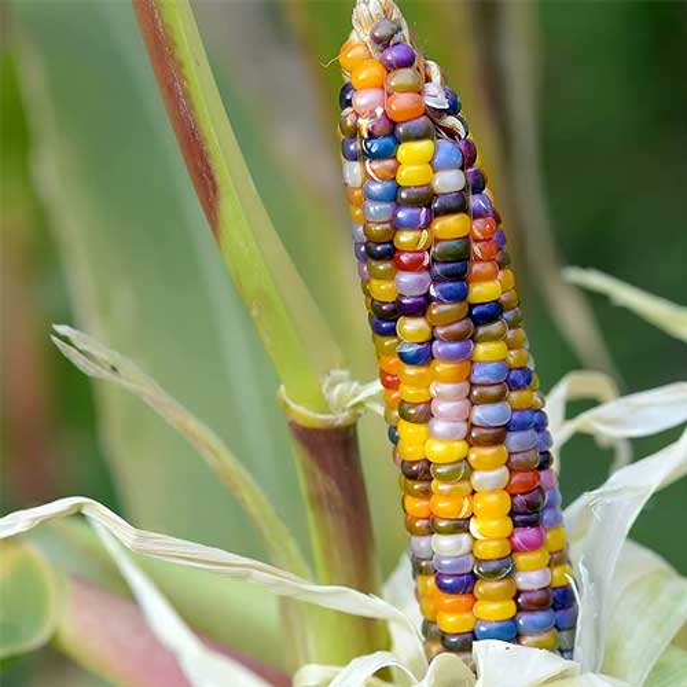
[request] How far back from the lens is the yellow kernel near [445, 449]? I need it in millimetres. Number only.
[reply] 372
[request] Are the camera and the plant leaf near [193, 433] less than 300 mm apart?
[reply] nope
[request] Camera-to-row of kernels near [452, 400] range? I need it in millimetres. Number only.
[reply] 370
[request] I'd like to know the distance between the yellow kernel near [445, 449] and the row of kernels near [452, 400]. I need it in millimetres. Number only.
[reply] 10
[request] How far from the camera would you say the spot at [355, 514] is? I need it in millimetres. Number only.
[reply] 395
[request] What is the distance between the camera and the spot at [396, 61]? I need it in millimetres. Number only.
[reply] 350
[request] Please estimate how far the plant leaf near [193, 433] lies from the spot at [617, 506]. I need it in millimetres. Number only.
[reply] 92
